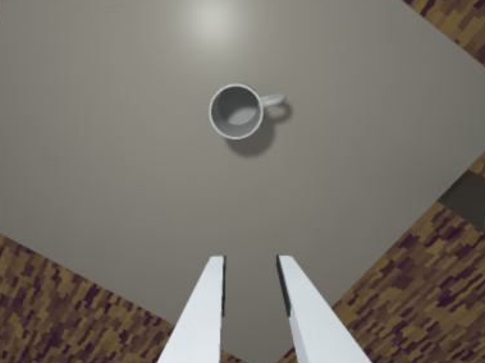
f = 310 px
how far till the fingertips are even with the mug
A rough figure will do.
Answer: 40 centimeters
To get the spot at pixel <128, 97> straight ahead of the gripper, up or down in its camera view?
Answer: up
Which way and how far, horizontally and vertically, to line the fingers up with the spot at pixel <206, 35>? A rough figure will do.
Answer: left by 5 centimeters, up by 11 centimeters
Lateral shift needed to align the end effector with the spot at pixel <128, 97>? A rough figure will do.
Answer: left by 18 centimeters
